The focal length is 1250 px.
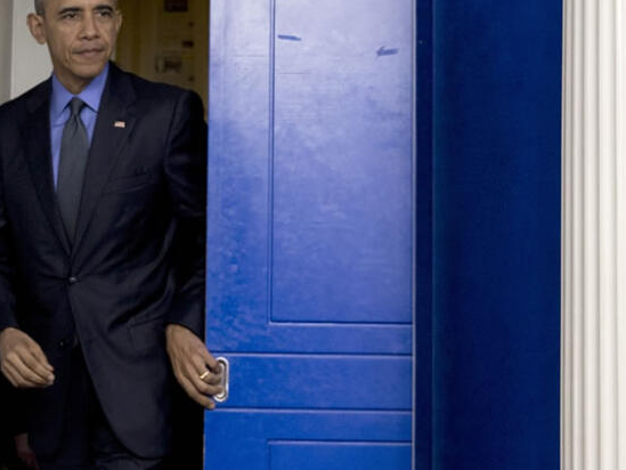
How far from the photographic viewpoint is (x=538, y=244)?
2.79 meters

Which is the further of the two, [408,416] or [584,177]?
[408,416]

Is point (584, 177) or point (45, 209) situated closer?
point (584, 177)

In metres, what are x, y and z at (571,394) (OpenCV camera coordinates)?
(0.40, 0.24, 1.90)

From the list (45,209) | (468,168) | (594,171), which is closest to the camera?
(594,171)

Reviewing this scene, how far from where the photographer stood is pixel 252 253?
3.30 m

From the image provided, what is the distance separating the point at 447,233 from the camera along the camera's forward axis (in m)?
2.92

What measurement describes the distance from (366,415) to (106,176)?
37.3 inches

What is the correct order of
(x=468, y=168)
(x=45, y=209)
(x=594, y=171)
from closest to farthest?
(x=594, y=171) < (x=468, y=168) < (x=45, y=209)

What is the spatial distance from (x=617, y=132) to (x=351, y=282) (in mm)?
1488

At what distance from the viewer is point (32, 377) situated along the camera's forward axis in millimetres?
3171

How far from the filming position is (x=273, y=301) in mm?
3296

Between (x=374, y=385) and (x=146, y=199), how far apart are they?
80cm

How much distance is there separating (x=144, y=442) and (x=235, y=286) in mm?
472

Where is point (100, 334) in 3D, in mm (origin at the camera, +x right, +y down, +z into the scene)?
(-560, 264, 3312)

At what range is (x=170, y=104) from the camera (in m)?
3.47

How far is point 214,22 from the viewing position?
336 cm

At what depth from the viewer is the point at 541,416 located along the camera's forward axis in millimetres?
2781

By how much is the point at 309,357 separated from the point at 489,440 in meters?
0.63

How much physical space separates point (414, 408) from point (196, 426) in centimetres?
97

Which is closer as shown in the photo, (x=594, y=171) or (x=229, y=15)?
(x=594, y=171)

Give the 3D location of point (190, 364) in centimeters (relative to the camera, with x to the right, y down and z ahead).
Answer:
(-32, 34, 325)

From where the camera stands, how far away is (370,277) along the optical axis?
130 inches
